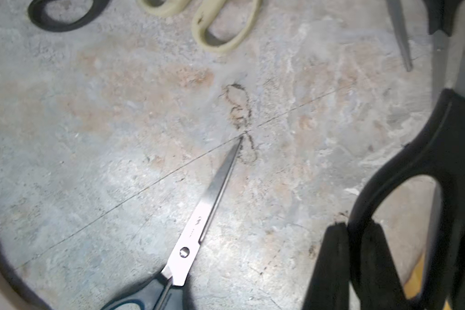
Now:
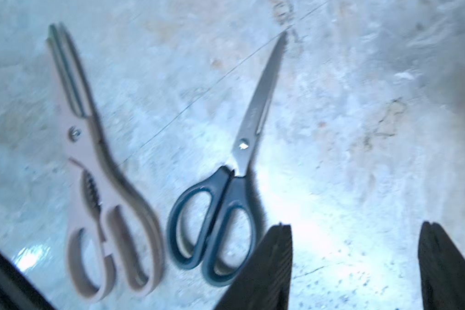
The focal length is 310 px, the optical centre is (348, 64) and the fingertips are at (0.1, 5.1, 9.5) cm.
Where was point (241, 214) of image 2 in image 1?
out of view
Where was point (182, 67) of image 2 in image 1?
[114, 160]
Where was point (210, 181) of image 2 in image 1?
[141, 292]
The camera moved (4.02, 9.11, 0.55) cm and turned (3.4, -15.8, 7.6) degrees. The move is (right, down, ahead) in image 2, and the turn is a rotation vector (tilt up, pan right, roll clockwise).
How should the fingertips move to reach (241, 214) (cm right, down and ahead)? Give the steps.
In image 1: out of view, so can't triangulate
Depth by eye ≈ 22.3 cm
Right of the camera ≈ -7.8 cm
Down from the camera ≈ 10.1 cm
From the fingertips = (right, down, depth) − fingertips = (-7.8, 10.1, 22.3) − (0.1, 5.1, 9.5) = (-7.9, 5.0, 12.8) cm
If I closed now, would that point be between the fingertips? no
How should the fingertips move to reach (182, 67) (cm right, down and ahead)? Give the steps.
In image 1: (114, 160)
Lens distortion: small
Corrected for the turn = (114, 160) rotated by (-3.4, 15.8, -7.6) degrees = (237, 187)
Shift in y = 187 − 67 = 120 px
Pixels from centre = 187 − 64 = 123 px
Depth = (focal length × move down − pixels from centre × move ahead) ÷ shift = (310 × 9.11 − 123 × 0.55) ÷ 120 = (2824.1 − 67.65) ÷ 120 = 2756.45 ÷ 120 = 23.0 cm
Right of the camera = (x − centre x) × depth ÷ focal length = (182 − 348) × 23.0 ÷ 310 = -12.3 cm
Down from the camera = (y − centre y) × depth ÷ focal length = (67 − 64) × 23.0 ÷ 310 = 0.2 cm
From the fingertips = (right, down, depth) − fingertips = (-12.3, 0.2, 23.0) − (0.1, 5.1, 9.5) = (-12.4, -4.9, 13.5) cm
If I closed now, would that point be between the fingertips? no
